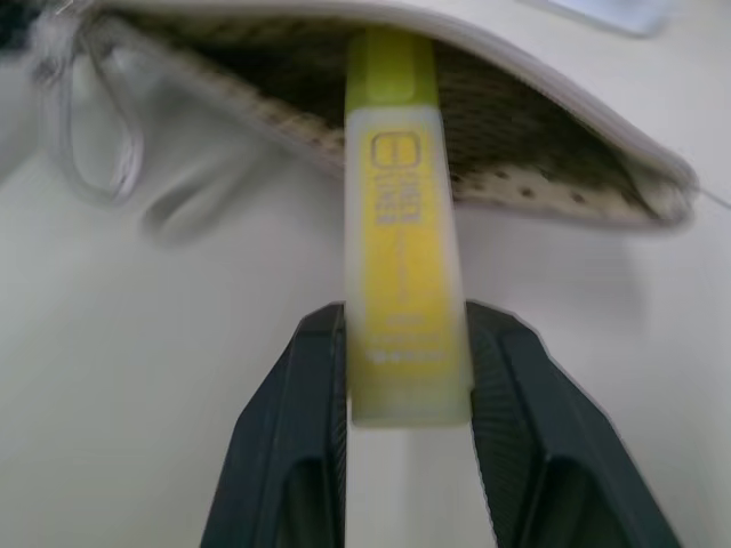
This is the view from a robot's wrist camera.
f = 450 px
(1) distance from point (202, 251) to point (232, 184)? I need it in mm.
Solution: 31 millimeters
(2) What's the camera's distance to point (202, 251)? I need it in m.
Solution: 0.163 meters
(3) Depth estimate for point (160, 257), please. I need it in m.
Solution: 0.161 meters
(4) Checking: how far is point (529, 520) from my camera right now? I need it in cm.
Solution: 6.2 centimeters
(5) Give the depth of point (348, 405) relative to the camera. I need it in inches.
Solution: 3.3 inches
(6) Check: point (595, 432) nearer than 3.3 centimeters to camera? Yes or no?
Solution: no
